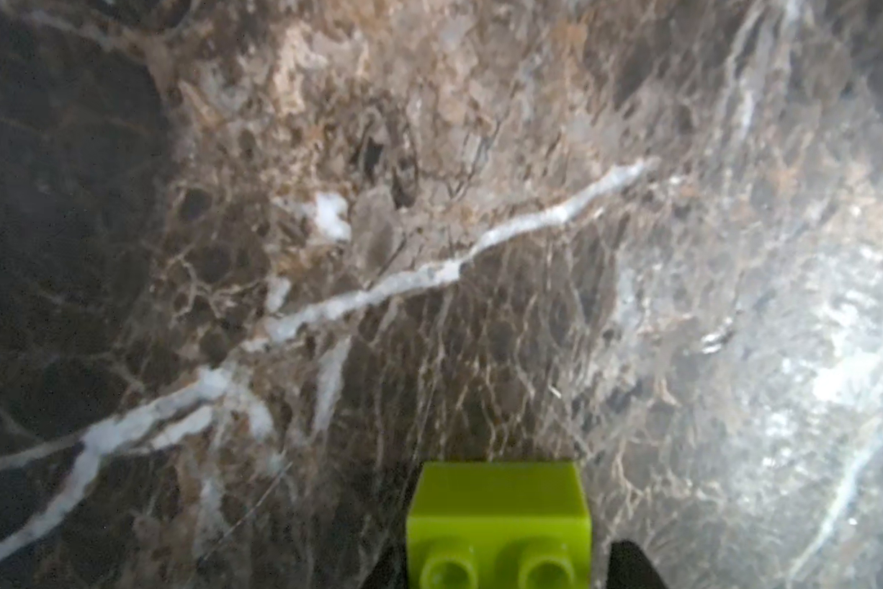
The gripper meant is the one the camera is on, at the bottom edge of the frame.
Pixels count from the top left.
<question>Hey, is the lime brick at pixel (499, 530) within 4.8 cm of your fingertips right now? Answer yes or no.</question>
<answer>Yes</answer>
